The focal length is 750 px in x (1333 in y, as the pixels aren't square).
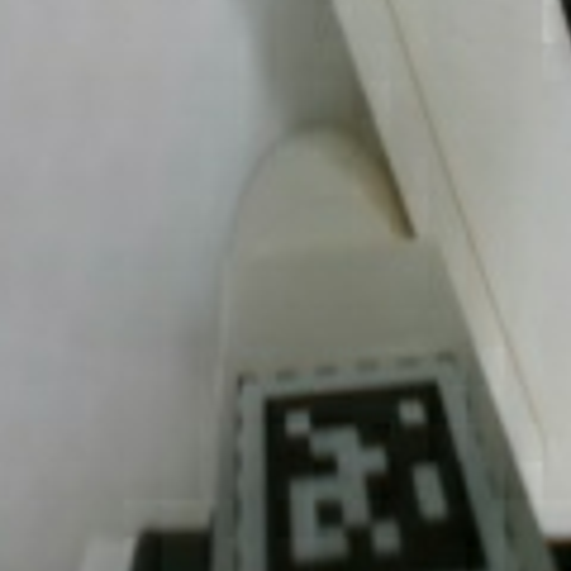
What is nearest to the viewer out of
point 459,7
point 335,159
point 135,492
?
point 459,7

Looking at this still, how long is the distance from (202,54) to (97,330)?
3.6cm

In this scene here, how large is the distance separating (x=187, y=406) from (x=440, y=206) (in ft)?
0.189

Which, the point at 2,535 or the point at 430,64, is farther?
the point at 2,535

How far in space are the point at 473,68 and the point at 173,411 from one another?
70 mm

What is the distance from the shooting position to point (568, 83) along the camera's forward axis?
109mm

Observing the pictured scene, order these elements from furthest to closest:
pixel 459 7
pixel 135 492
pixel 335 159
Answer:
pixel 135 492 → pixel 335 159 → pixel 459 7

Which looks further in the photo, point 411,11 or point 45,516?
point 45,516

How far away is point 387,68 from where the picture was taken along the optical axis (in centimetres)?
10.9

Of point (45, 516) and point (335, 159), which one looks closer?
point (335, 159)

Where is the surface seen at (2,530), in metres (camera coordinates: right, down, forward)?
(-0.055, 0.027, 0.152)

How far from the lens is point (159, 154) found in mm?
137

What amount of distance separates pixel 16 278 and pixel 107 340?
1.7 centimetres

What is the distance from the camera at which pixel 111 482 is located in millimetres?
150

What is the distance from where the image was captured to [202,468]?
0.489ft

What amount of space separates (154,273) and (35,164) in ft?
0.078

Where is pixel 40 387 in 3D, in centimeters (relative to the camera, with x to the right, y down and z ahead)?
(-4.6, 1.1, 14.6)

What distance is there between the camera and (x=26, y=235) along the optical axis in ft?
0.460

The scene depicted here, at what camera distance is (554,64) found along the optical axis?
10.8cm

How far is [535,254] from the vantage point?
0.115 m

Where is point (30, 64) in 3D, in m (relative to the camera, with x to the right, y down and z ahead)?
(-0.045, -0.022, 0.134)

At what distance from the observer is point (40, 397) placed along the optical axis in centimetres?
14.6

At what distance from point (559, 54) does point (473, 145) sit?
0.047 ft
